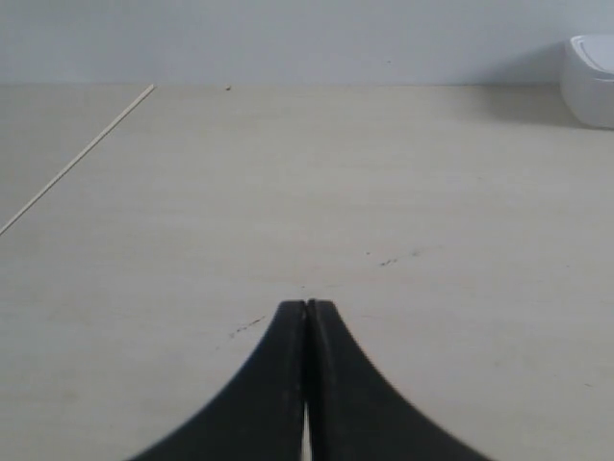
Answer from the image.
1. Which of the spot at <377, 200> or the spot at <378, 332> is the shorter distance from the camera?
the spot at <378, 332>
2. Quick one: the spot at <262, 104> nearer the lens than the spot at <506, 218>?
nope
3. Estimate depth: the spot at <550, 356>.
approximately 30.6 cm
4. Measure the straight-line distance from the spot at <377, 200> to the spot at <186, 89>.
approximately 39.0 cm
